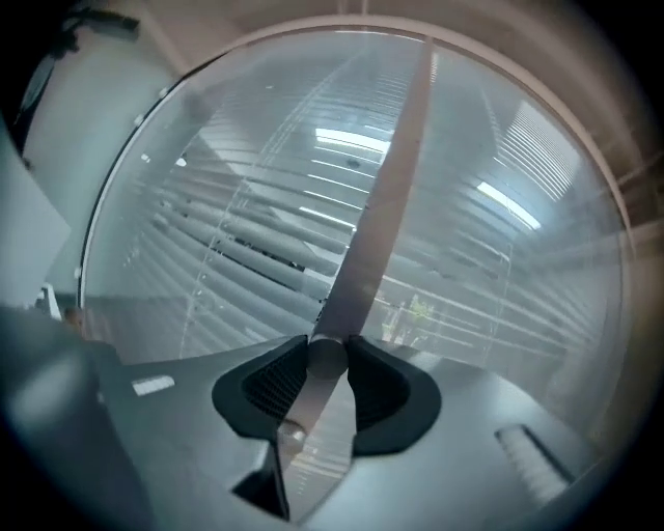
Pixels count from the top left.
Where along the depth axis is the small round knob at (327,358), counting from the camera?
0.097m

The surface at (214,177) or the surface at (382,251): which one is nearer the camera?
The surface at (382,251)

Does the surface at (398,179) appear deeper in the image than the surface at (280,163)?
No

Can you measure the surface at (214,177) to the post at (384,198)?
0.243m

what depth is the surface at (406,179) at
0.126m

